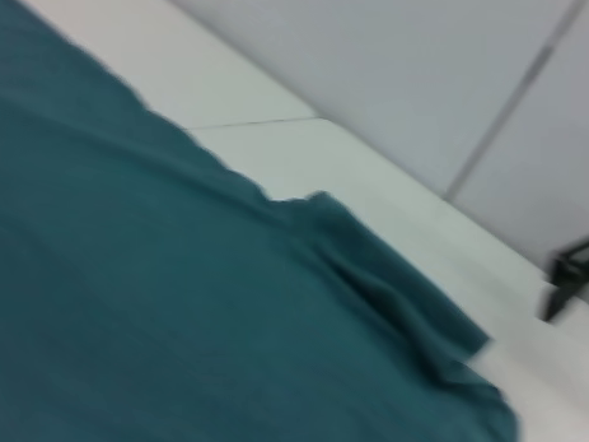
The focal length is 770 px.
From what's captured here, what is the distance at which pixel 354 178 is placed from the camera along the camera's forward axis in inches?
31.96

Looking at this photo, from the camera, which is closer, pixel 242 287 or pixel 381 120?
pixel 242 287

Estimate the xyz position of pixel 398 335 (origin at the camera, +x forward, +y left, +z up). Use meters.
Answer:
(0.548, -0.073, -0.081)

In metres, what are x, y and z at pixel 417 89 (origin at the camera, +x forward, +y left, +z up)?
(0.895, -0.141, 0.151)

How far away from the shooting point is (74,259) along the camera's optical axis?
44.1 centimetres

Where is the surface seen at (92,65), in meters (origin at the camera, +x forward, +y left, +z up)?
(0.704, 0.184, 0.142)

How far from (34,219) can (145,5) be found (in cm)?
58.5

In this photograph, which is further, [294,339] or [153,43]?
[153,43]

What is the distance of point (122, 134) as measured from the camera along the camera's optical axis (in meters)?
0.613

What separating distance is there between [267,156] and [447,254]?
200 millimetres

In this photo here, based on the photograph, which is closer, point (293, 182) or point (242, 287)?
point (242, 287)

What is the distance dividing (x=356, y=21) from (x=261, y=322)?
535 millimetres

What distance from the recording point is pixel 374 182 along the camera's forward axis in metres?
0.833

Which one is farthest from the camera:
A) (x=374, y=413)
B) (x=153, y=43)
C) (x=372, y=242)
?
(x=153, y=43)

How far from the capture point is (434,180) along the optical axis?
909 mm

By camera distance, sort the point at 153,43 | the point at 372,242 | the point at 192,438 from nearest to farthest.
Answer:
the point at 192,438
the point at 372,242
the point at 153,43

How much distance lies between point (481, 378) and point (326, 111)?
0.496 metres

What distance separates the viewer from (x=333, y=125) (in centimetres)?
93.9

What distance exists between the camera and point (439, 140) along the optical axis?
2.937 ft

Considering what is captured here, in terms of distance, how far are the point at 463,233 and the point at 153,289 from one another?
469mm

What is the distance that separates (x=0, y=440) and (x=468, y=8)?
2.274 ft

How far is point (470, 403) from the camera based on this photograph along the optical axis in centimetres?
52.5

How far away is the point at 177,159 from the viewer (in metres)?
0.621
